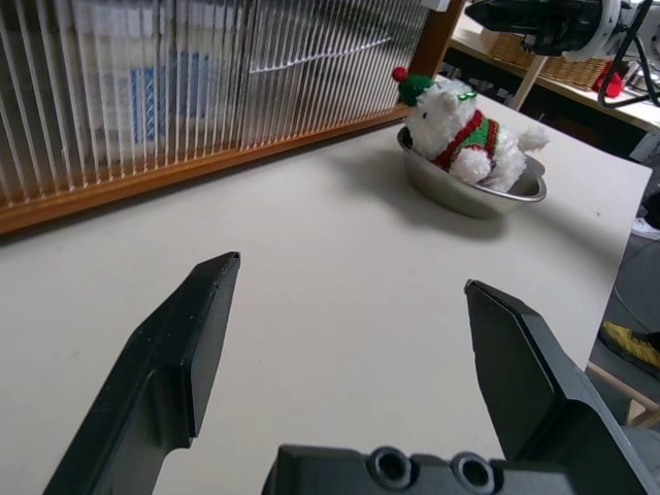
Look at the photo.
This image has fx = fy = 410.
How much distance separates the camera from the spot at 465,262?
approximately 31.7 centimeters
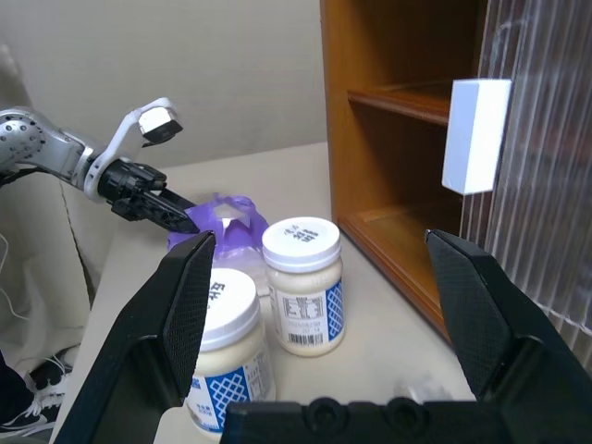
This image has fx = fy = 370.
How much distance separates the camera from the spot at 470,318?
approximately 8.2 centimeters
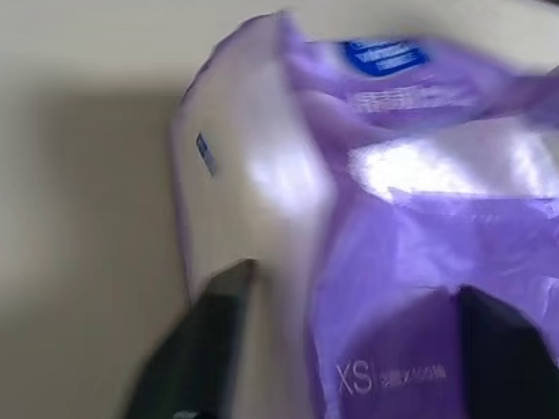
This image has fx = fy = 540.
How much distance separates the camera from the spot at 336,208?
approximately 10.9 centimeters
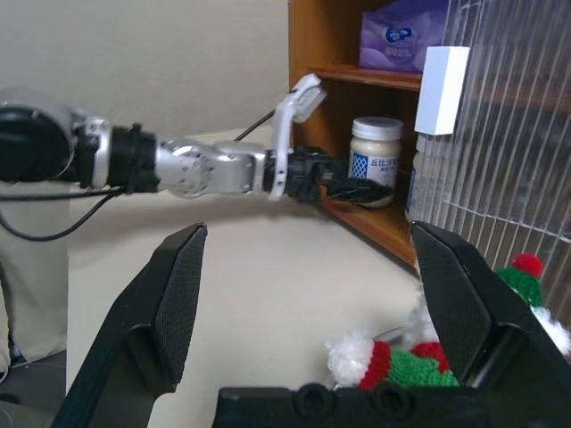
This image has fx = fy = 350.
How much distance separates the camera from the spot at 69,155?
approximately 27.0 centimeters
